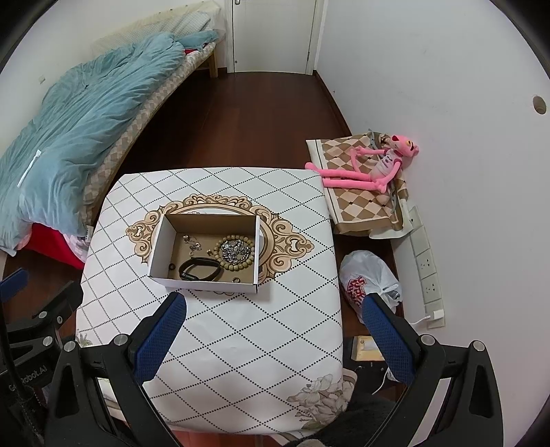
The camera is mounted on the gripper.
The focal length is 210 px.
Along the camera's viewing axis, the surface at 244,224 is thirty-eight centimetres out.
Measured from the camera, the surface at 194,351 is thirty-one centimetres away.
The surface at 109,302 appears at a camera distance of thirty-three centimetres.
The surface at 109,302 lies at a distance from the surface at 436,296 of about ninety-one centimetres.
